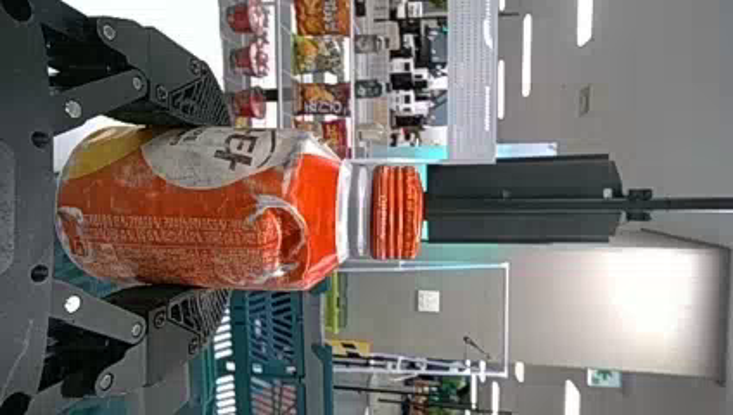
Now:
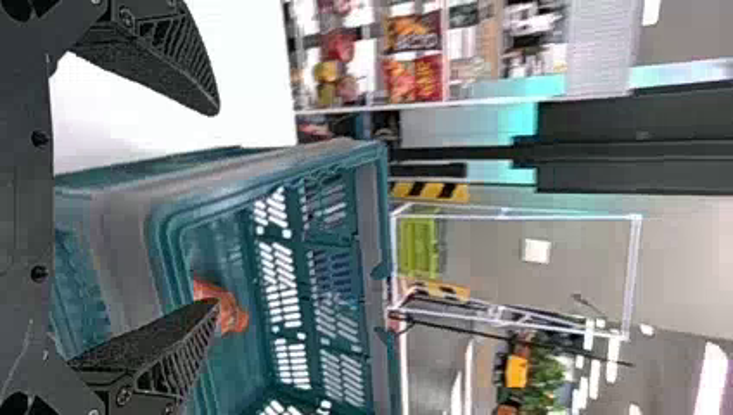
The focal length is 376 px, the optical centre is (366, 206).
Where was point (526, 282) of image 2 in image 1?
[421, 331]
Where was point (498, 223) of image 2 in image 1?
[395, 275]
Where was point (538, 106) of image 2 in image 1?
[427, 168]
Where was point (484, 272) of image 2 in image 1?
[384, 324]
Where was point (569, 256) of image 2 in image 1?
[457, 304]
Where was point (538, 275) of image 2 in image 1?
[431, 324]
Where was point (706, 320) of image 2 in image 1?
[562, 352]
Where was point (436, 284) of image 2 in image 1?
[339, 341]
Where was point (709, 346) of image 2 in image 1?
[567, 387]
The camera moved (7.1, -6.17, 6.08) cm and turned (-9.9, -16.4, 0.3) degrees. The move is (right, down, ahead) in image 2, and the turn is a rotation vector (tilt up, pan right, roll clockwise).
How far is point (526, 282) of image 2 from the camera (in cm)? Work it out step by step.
Match in image 1: (421, 331)
Lens distortion: small
Without the rotation = (421, 331) rotated by (9.9, 16.4, -0.3) degrees = (535, 269)
Disparity in y = 269 − 282 = -13 px
Pixels from centre = 269 − 206 = 63 px
Depth = (focal length × move down − pixels from centre × move ahead) ÷ disparity = (376 × (-6.17) − 63 × 6.08) ÷ (-13) = (-2319.92 − 383.04) ÷ (-13) = -2702.96 ÷ (-13) = 207.9 cm
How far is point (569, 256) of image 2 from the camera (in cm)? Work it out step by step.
Match in image 1: (457, 304)
Lens distortion: small
Without the rotation = (457, 304) rotated by (9.9, 16.4, -0.3) degrees = (579, 243)
Disparity in y = 243 − 256 = -13 px
Pixels from centre = 243 − 206 = 37 px
Depth = (focal length × move down − pixels from centre × move ahead) ÷ disparity = (376 × (-6.17) − 37 × 6.08) ÷ (-13) = (-2319.92 − 224.96) ÷ (-13) = -2544.88 ÷ (-13) = 195.8 cm
